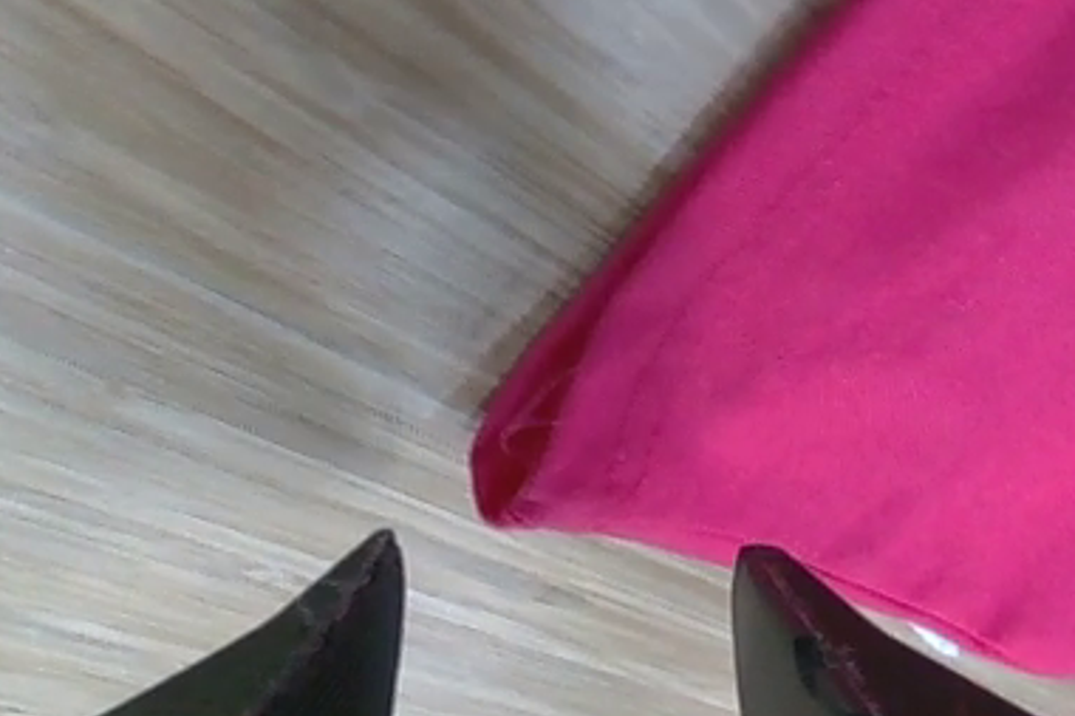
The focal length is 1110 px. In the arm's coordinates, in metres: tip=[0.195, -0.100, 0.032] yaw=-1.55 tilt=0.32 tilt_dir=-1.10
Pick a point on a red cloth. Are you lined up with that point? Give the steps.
Red cloth: pixel (1070, 312)
Where the gripper would land: (537, 467)
Gap right in the image ≈ 0.086 m
Gap up in the image ≈ 0.011 m
Image right, in the arm's axes = (cos(yaw), sin(yaw)) = (cos(-1.55), sin(-1.55)) = (0.021, -1.000)
Image up, in the arm's axes = (-sin(yaw), cos(yaw)) = (1.000, 0.021)
Move = gap right · image right + gap up · image up = 0.086 · (0.021, -1.000) + 0.011 · (1.000, 0.021) = (0.013, -0.086) m
Goal = tip + move = (0.195, -0.100) + (0.013, -0.086) = (0.208, -0.186) m
Distance to move = √(0.013² + (-0.086)²) = 0.087 m
Lined up (within 0.02 m)? 0.087 ≥ 0.02, so no
